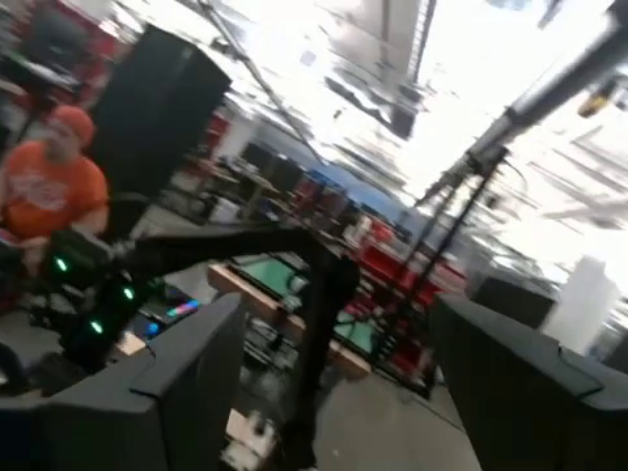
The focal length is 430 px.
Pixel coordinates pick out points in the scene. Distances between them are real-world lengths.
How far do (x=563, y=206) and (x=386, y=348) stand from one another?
3.865 m

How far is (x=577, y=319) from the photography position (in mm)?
4433

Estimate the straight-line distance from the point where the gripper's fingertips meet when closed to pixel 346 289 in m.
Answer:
0.503

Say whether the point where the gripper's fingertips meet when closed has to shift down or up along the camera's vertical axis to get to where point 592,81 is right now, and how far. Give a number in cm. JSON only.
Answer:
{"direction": "up", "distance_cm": 68.6}

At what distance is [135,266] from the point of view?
0.510 m

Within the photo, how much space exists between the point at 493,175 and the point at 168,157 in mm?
2409

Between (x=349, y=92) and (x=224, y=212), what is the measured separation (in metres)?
2.773

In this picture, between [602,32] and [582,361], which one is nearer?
[582,361]

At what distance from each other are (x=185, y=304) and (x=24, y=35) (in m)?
2.968

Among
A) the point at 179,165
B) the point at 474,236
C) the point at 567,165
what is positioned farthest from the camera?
the point at 474,236

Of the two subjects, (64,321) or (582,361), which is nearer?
(582,361)

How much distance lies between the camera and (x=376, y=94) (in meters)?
5.334

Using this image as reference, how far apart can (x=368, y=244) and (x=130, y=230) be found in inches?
73.59

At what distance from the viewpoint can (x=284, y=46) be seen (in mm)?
5459

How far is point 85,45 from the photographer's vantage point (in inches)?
145.98

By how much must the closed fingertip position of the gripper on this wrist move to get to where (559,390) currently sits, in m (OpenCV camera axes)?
(0.028, 0.003, -0.047)

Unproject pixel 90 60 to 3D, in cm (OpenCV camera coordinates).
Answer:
(-202.1, -158.1, 377.2)

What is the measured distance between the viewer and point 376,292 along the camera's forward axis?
2.778 meters

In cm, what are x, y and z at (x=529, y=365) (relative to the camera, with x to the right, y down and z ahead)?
(3.5, 2.1, 6.9)

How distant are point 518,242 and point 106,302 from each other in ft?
16.794

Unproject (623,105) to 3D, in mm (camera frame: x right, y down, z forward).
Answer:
(2280, -960, 3148)

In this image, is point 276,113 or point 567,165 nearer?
point 567,165

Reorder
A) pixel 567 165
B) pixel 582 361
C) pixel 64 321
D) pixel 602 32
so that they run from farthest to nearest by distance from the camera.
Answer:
pixel 567 165, pixel 602 32, pixel 64 321, pixel 582 361

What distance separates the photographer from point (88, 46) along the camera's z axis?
3.722 metres

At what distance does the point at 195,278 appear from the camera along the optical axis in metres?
3.418

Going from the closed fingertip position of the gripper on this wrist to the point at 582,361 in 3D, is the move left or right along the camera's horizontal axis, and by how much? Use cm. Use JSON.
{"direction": "right", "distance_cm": 3.6}

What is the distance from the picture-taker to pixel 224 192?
566.6 cm
